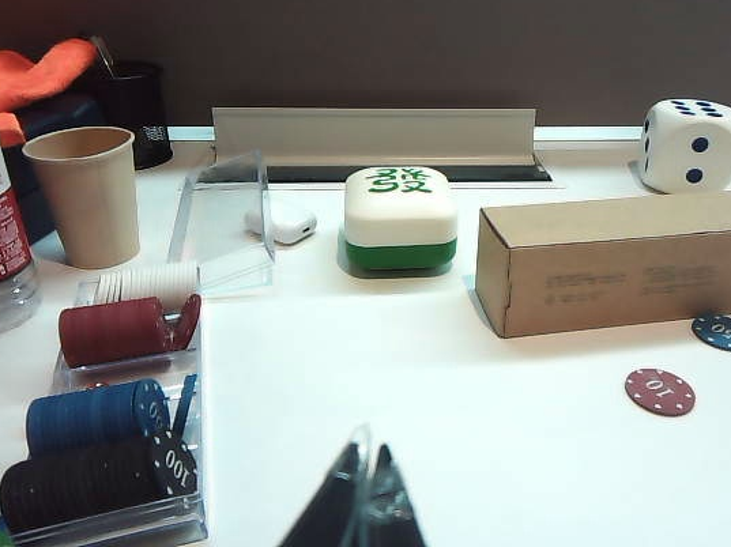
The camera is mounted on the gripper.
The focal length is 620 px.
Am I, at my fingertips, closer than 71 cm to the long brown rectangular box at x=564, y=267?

Yes

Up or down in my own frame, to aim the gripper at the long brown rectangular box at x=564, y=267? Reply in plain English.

Move the gripper down.

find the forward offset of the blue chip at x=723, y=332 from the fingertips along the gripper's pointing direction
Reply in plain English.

26.3 cm ahead.

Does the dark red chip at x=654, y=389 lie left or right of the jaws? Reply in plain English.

Looks like right.

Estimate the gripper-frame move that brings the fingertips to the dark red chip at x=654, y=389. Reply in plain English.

Shift 14.0 cm right, 18.1 cm down and 20.6 cm forward.

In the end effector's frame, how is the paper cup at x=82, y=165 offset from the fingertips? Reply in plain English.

The hand-frame displacement from the fingertips to the paper cup at x=82, y=165 is 23.7 cm left, 9.8 cm down and 33.7 cm forward.

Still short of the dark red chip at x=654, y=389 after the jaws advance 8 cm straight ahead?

Yes

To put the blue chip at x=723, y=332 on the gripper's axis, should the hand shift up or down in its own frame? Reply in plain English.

For pointing at the blue chip at x=723, y=332, the required vertical shift in the gripper's own frame is down.

